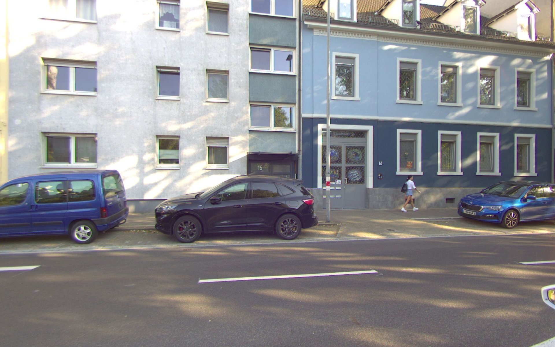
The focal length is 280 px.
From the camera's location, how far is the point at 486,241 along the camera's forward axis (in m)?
7.30

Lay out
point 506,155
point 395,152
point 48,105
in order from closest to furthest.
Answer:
point 48,105
point 395,152
point 506,155

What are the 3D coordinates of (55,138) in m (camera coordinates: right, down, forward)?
(-9.00, -1.45, 11.44)

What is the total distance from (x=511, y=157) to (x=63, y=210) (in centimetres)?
1939

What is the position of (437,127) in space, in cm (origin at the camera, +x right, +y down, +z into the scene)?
(788, -231, 1418)

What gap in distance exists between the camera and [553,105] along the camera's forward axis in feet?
50.5

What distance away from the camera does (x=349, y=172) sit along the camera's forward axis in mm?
13546

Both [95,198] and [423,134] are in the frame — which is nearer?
[95,198]

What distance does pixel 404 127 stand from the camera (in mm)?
13788

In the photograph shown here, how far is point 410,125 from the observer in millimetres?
13892

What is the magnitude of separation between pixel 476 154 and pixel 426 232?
10.2 meters

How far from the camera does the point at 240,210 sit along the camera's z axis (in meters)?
7.50

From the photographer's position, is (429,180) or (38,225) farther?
(429,180)

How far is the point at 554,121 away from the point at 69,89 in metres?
23.7

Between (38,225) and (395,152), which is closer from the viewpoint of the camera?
(38,225)

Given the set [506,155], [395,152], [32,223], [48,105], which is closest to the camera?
[32,223]

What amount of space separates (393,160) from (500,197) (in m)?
4.64

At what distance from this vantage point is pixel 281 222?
25.6 ft

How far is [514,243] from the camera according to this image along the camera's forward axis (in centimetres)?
689

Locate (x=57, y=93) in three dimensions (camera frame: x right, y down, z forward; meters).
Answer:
(-8.57, -3.05, 11.01)

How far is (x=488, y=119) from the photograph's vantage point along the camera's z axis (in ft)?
48.1

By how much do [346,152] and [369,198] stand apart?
2.35 meters

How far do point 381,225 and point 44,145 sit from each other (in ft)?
42.5
